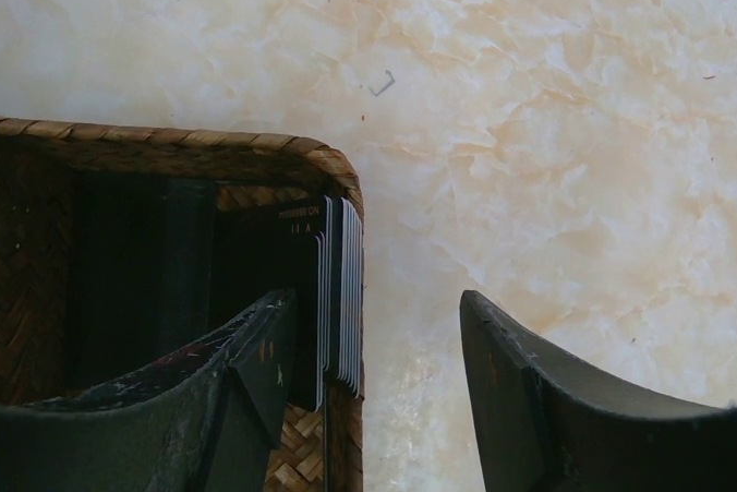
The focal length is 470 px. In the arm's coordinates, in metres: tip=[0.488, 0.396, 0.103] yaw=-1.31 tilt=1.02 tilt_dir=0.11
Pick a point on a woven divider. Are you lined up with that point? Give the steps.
Woven divider: pixel (7, 159)
Spot straight below the gripper: (338, 297)
Offset right in the image ≈ -0.111 m
Offset up in the image ≈ 0.041 m
Image right, in the arm's axes = (cos(yaw), sin(yaw)) = (cos(-1.31), sin(-1.31)) = (0.258, -0.966)
Image up, in the arm's axes = (-sin(yaw), cos(yaw)) = (0.966, 0.258)
Move = offset right × image right + offset up × image up = -0.111 × (0.258, -0.966) + 0.041 × (0.966, 0.258) = (0.011, 0.118) m
Goal = tip + move = (0.488, 0.396) + (0.011, 0.118) = (0.499, 0.514) m
Length of the move = √(0.011² + 0.118²) = 0.119 m
Lined up (within 0.02 m)? 0.119 ≥ 0.02, so no
